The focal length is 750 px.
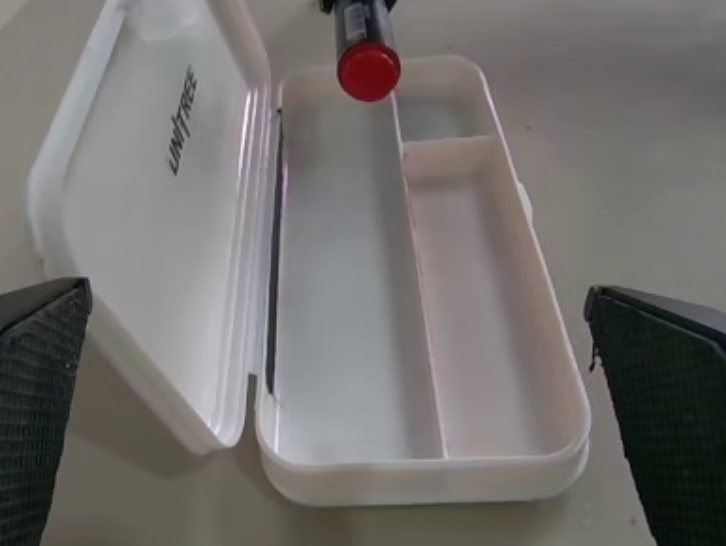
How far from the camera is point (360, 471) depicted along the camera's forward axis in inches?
6.76

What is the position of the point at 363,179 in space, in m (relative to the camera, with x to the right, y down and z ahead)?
(0.000, -0.033, 0.264)

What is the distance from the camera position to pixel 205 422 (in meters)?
0.169

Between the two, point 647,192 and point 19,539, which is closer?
point 19,539

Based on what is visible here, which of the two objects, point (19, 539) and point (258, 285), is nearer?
point (19, 539)

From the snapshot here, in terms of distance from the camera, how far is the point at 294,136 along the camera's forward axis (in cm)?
28.6

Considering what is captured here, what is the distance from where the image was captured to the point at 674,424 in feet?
0.277

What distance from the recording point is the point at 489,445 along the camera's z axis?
190mm

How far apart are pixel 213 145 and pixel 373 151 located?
71 millimetres

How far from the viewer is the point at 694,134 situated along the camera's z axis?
0.285 m

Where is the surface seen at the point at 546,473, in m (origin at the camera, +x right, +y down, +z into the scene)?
(0.041, 0.046, 0.173)

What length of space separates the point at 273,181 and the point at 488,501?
0.133 m

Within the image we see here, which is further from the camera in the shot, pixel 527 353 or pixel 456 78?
pixel 456 78

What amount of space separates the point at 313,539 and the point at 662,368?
0.377 ft

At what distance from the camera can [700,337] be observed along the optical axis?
8.0 cm

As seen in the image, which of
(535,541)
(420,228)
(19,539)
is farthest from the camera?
(420,228)

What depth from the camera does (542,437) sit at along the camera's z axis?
0.192 metres

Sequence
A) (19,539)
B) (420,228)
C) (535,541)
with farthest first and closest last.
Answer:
(420,228)
(535,541)
(19,539)

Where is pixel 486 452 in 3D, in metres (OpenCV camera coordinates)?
(0.030, 0.045, 0.189)

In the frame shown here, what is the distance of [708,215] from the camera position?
252mm

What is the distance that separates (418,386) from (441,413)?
0.033 feet

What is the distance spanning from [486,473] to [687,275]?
10.3cm

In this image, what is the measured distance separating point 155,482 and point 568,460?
102 mm
